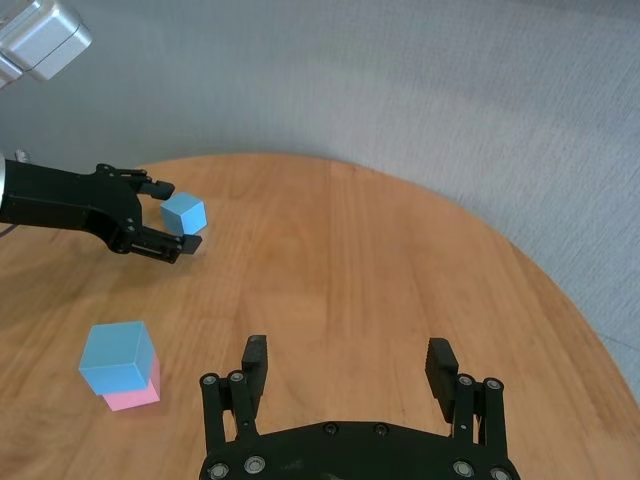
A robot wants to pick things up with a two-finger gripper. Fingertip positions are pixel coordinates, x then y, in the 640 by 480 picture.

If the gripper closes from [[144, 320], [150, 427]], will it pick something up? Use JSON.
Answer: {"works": true}

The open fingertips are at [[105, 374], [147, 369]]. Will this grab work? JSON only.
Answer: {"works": false, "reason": "too_narrow"}

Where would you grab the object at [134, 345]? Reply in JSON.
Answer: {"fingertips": [[80, 377], [171, 366]]}

